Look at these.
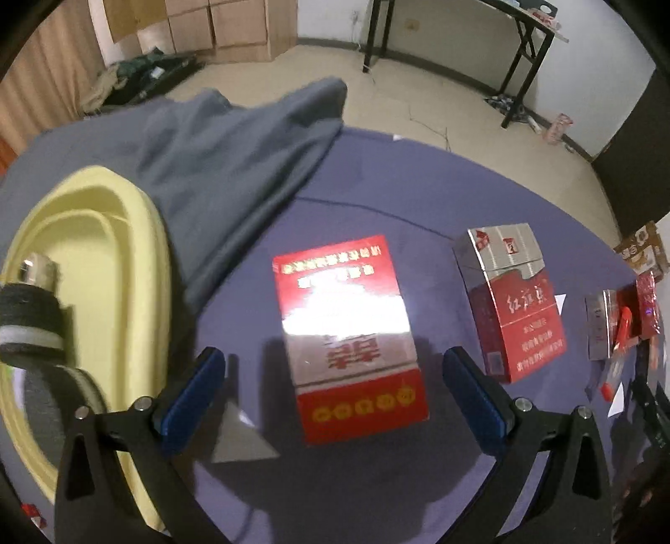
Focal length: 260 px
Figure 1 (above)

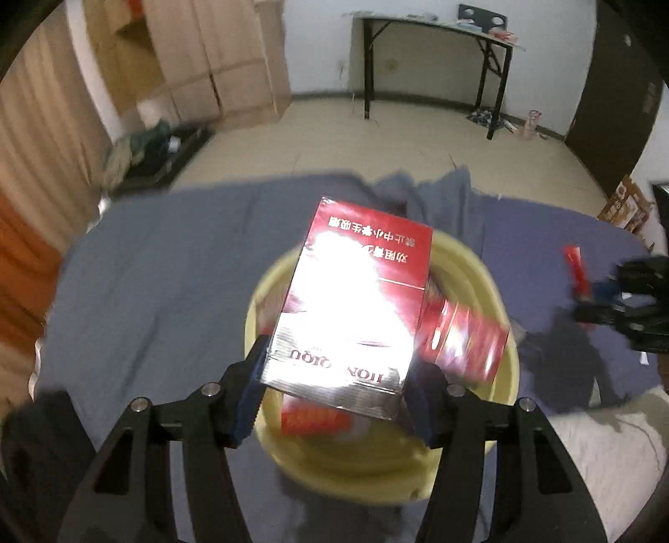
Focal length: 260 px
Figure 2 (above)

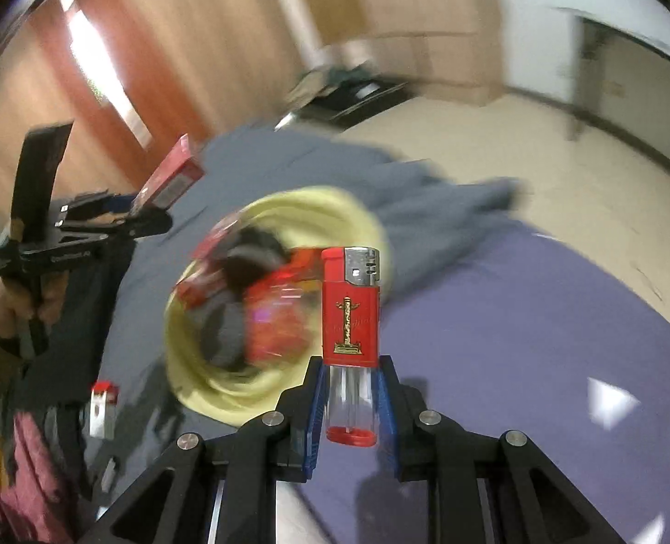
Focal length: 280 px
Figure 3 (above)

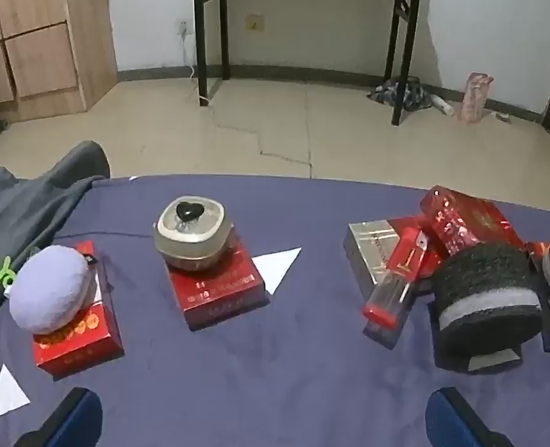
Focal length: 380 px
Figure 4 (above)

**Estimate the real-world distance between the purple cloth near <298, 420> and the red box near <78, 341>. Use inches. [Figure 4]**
5.1 inches

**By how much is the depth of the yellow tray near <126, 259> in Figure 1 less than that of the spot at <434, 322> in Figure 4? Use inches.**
4.8 inches

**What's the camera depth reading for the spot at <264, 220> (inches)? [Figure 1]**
5.5 inches

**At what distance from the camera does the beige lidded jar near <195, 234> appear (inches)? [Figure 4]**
8.5 inches

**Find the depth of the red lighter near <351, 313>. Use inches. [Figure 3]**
4.2 inches

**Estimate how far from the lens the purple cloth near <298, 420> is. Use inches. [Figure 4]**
7.5 inches

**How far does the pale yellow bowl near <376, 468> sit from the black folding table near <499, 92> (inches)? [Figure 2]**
67.0 inches

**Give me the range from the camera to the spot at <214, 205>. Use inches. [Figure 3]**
20.7 inches

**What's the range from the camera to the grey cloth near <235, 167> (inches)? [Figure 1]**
5.4 inches

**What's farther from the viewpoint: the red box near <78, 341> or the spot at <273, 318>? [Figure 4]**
the spot at <273, 318>

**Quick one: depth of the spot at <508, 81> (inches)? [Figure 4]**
66.7 inches

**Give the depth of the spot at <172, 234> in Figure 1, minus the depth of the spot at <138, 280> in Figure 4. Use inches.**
-4.9 inches

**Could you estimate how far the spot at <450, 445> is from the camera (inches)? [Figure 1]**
4.2 inches

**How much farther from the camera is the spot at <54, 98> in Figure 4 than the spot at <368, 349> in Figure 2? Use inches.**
56.0 inches

